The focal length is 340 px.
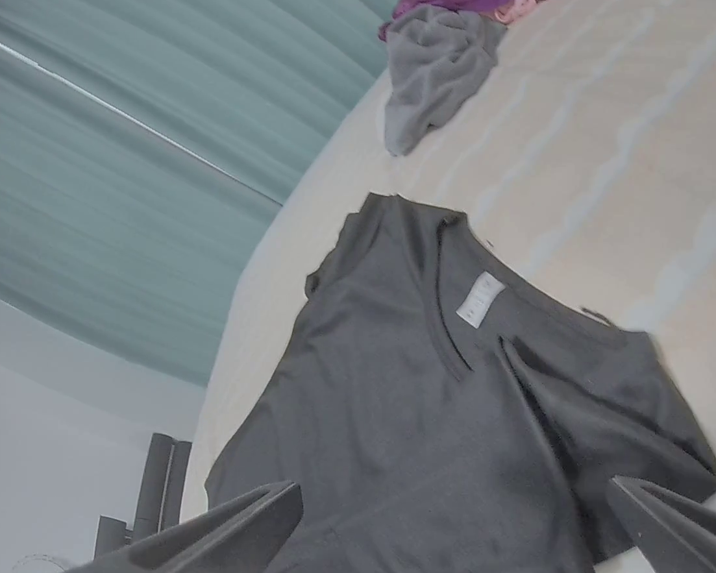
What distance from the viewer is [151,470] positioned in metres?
1.886

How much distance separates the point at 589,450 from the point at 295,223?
899 millimetres

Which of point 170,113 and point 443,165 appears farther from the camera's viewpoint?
point 170,113

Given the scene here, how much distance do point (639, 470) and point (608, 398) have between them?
3.1 cm

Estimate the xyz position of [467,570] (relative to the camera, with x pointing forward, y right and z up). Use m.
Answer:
(0.116, 0.043, -0.130)

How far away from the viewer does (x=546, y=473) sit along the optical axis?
0.356 ft

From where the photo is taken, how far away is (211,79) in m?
1.392

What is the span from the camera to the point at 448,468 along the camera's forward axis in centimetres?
15.6

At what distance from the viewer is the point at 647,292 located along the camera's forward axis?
0.110 metres

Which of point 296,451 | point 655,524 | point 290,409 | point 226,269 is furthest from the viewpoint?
point 226,269

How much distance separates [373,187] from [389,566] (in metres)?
0.446

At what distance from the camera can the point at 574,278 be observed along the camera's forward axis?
0.149m

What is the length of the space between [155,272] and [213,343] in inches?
25.62

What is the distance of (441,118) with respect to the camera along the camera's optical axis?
0.379 m

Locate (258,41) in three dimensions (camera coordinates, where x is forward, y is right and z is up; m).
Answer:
(1.314, -0.482, 1.049)

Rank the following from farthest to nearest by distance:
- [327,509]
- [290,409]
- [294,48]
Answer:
[294,48] → [290,409] → [327,509]

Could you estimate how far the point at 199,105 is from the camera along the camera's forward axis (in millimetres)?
1452

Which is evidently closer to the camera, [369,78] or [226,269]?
[369,78]

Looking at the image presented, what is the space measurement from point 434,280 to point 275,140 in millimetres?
1569

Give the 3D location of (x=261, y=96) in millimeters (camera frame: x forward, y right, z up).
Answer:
(1457, -466, 854)

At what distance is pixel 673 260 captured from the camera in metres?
0.104

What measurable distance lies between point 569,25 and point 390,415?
0.418m
